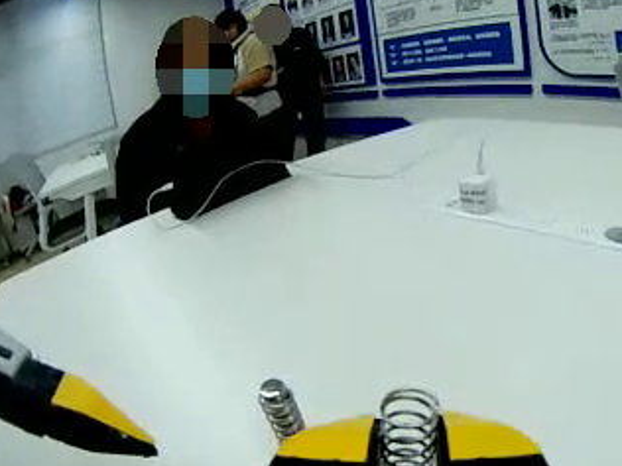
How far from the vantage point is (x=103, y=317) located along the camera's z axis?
397 millimetres

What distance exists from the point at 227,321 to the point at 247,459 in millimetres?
154

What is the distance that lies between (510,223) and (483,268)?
100 millimetres

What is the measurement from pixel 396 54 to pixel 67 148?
350.0cm

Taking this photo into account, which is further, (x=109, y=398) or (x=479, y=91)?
(x=479, y=91)

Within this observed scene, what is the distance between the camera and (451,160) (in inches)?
26.69

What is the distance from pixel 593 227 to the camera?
346 mm

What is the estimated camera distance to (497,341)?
0.796 feet

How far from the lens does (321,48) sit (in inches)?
129.80

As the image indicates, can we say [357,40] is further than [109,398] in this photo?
Yes

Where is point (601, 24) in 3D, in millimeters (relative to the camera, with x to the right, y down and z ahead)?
(1343, -1034, 1445)

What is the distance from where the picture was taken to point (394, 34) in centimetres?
259.3

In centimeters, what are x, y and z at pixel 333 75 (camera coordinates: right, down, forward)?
(15.0, -132.3, 332.3)

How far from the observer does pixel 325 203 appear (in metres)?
0.586

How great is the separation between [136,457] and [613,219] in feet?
1.547

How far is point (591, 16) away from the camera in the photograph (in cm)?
147.0

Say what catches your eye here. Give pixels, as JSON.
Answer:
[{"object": "grey wire spring", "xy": [404, 453]}]

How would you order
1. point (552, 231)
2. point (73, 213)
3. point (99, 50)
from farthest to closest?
point (99, 50), point (73, 213), point (552, 231)
